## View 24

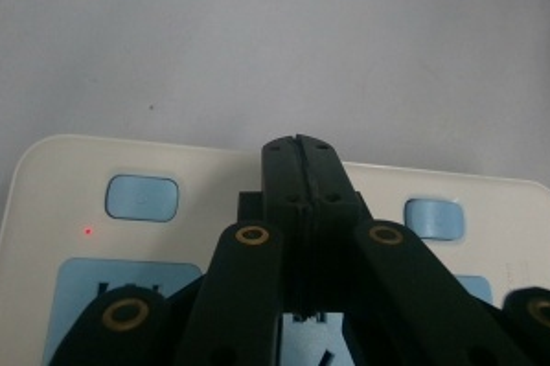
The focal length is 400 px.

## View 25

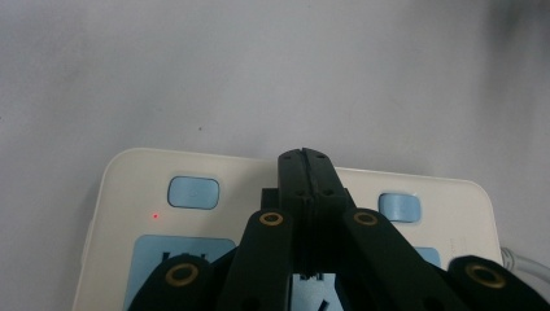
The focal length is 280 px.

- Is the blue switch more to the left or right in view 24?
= right
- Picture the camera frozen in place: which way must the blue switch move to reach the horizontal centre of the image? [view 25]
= left
